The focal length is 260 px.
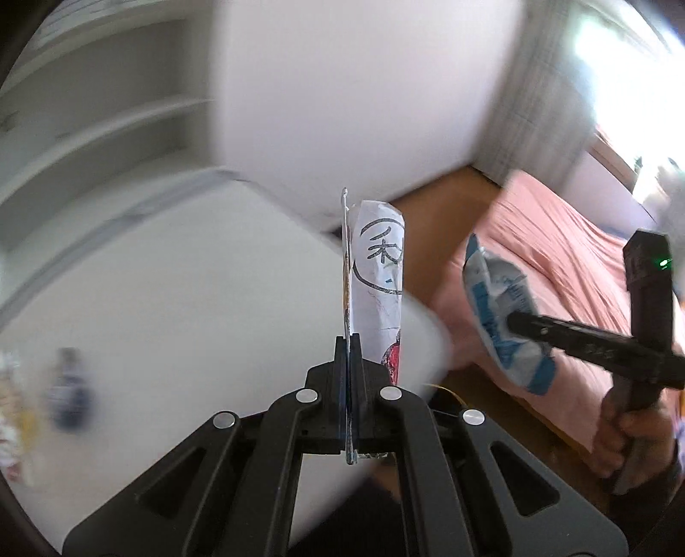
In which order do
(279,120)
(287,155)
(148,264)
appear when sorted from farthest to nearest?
1. (287,155)
2. (279,120)
3. (148,264)

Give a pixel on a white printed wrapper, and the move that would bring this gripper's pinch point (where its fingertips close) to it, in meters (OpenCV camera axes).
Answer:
(379, 274), offset (0.020, -0.038, 0.014)

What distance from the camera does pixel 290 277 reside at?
278mm

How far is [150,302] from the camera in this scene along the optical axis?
21.8 centimetres

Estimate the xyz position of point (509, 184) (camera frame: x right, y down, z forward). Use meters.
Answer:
(1.028, -0.585, 1.318)

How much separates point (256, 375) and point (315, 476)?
96 mm

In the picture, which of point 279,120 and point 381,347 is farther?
point 279,120

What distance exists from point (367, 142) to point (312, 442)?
1136mm

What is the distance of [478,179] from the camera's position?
2.430 m

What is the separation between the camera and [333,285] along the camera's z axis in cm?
28.2

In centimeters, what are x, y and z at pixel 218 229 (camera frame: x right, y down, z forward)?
(-15.9, -6.4, 30.4)

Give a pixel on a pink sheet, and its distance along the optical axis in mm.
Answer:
(552, 253), 913 mm

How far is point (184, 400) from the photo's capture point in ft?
0.564

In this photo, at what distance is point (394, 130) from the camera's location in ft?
3.561

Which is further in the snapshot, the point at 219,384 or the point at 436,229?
the point at 436,229

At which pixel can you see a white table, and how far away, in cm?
[192, 291], 23.9 cm

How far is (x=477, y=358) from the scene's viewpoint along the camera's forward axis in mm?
685

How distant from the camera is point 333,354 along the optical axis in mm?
231

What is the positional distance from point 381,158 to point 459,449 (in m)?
1.280

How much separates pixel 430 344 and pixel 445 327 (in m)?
0.472
